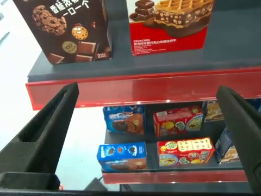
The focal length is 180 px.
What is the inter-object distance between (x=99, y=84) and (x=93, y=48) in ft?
0.154

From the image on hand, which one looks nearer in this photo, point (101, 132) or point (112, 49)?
point (112, 49)

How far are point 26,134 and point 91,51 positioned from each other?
0.167 metres

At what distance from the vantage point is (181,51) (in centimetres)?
23.8

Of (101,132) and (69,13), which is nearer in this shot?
(69,13)

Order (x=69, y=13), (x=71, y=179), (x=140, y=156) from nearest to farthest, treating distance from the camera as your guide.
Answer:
(x=69, y=13) < (x=140, y=156) < (x=71, y=179)

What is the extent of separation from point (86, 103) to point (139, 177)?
36.8cm

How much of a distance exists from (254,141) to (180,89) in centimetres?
14.4

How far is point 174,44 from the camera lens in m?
0.230

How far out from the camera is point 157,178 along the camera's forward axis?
51.6 centimetres

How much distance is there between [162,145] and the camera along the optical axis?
475 millimetres

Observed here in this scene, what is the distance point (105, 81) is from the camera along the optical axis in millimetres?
225

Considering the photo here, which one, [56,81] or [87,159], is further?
[87,159]

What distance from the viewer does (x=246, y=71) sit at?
212mm

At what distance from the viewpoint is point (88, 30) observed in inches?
8.28

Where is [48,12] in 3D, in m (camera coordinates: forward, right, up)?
(0.192, -0.088, 0.091)

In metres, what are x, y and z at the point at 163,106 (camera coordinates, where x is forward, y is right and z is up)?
(0.555, 0.104, -0.027)

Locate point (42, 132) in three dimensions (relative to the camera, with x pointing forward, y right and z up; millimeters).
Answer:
(84, -41, -16)

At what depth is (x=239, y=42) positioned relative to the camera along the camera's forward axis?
0.240 m

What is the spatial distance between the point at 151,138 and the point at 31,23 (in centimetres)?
46.6

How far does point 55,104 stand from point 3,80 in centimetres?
178.0

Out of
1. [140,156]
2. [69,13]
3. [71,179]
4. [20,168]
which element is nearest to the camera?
[20,168]

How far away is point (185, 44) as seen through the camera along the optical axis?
0.754 feet
